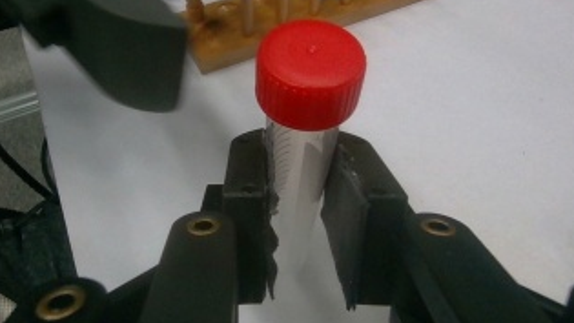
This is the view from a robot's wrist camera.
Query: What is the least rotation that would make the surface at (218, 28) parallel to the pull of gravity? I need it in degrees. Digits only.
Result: 88
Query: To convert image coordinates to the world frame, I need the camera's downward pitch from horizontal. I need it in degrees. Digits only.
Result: 54
